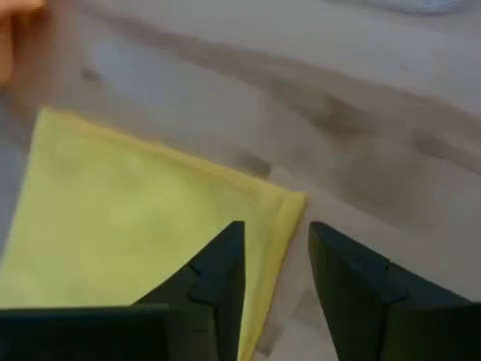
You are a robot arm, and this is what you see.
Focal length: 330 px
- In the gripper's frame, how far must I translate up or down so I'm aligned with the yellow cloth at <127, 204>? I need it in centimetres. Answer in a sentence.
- It's 3.1 centimeters down in the gripper's frame.
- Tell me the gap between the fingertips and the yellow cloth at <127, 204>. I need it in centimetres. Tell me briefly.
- roughly 13.3 centimeters
